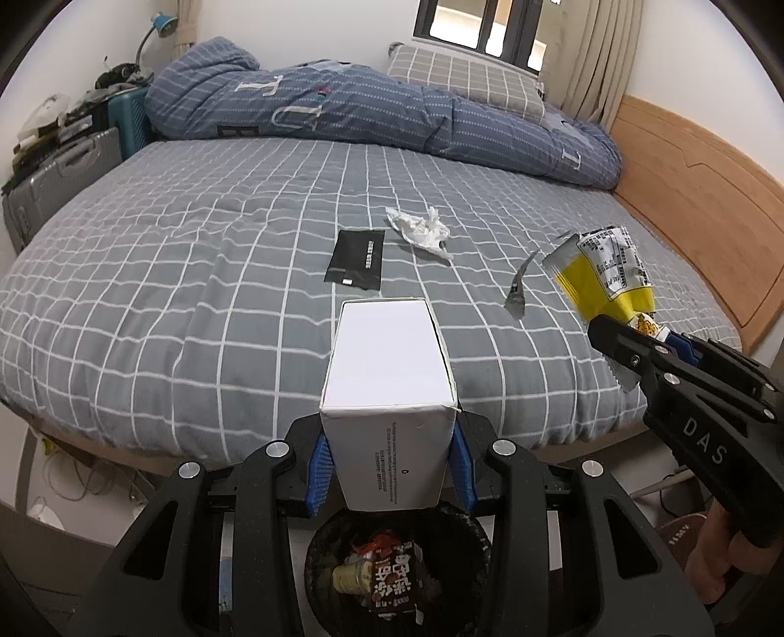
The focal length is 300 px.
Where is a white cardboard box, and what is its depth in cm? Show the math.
Location: (387, 373)
Endpoints: (319, 408), (458, 400)
Size in the image = √((458 - 319)² + (408 - 400)²) = 139 px
Real size ≈ 4.0 cm
Distance from the camera = focal length · real size / size in the image = 300 · 4.0 / 139 = 8.6 cm
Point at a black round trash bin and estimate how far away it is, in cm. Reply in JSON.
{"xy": [397, 574], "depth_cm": 40.3}
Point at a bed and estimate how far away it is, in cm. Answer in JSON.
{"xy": [196, 275], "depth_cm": 27.7}
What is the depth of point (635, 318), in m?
0.115
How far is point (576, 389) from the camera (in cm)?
26.8
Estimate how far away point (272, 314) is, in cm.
25.1
